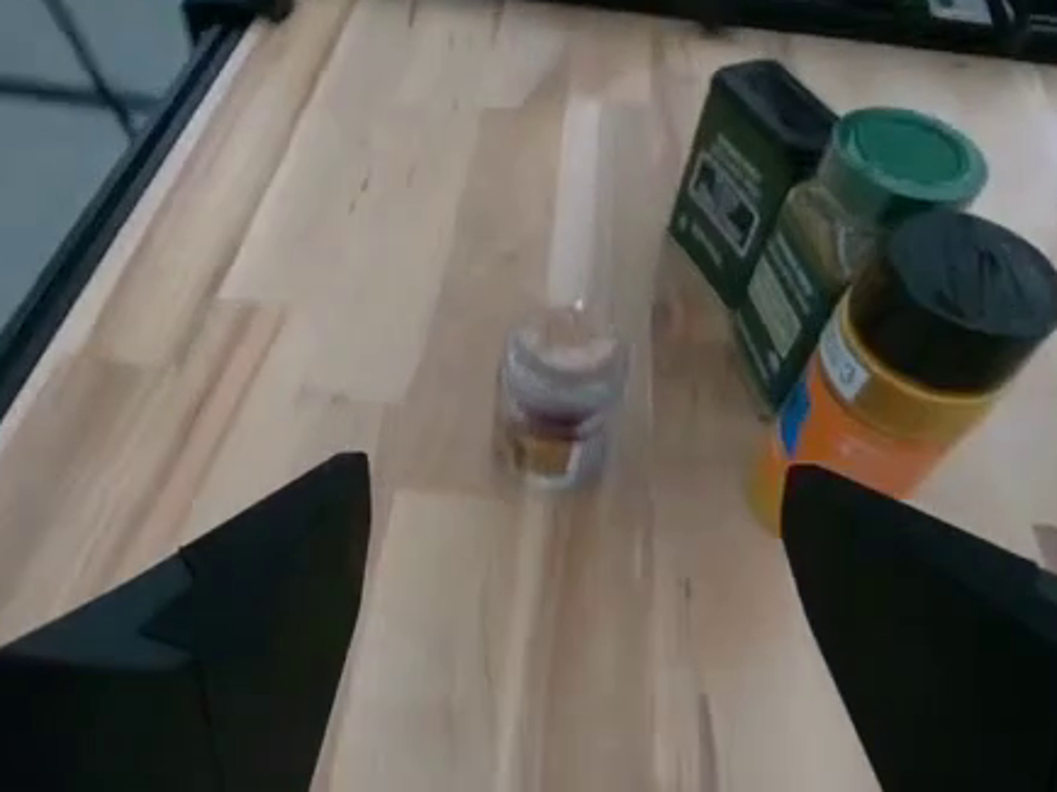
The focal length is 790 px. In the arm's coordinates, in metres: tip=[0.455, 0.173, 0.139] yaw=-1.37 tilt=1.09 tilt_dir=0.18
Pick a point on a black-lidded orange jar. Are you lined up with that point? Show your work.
Black-lidded orange jar: at (914, 366)
Going straight down, the gripper lands at: (531, 773)
Error right in the image ≈ 0.092 m
Error up in the image ≈ 0.069 m
Image right, in the arm's axes = (cos(yaw), sin(yaw)) = (cos(-1.37), sin(-1.37)) = (0.199, -0.980)
Image up, in the arm's axes = (-sin(yaw), cos(yaw)) = (0.980, 0.199)
Move = error right * image right + error up * image up = 0.092 * (0.199, -0.980) + 0.069 * (0.980, 0.199) = (0.086, -0.076) m
Goal = tip + move = (0.455, 0.173) + (0.086, -0.076) = (0.541, 0.097) m
Length of the move = sqrt(0.086^2 + (-0.076)^2) = 0.115 m
Lined up (within 0.02 m)? 0.115 >= 0.02, so no
